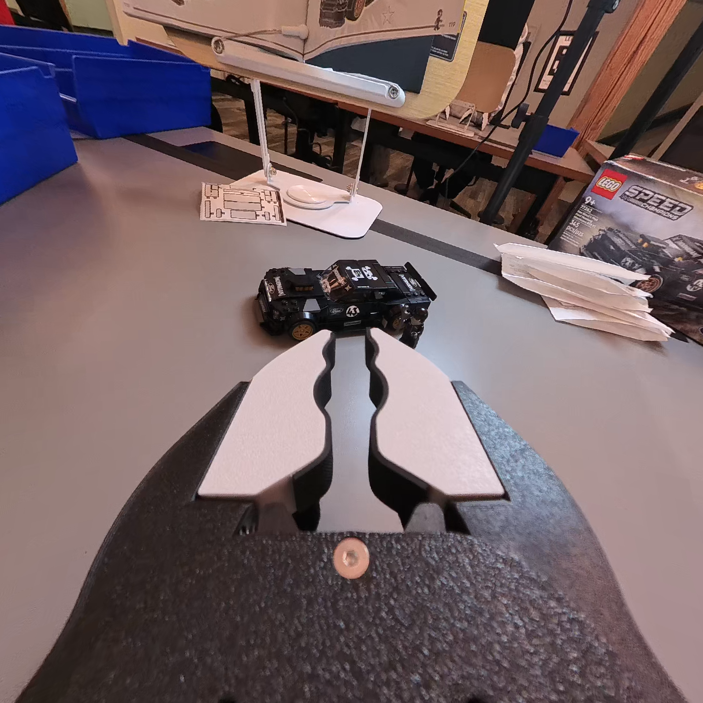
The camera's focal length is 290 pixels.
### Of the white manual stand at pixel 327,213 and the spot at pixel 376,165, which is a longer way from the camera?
the spot at pixel 376,165

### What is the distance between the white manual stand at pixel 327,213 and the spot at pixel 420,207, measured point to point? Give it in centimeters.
20.5 cm

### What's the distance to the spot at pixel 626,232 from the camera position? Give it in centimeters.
40.3 cm

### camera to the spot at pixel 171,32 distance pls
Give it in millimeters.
319 mm

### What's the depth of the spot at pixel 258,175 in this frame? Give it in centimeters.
49.7 cm

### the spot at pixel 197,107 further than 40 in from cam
no

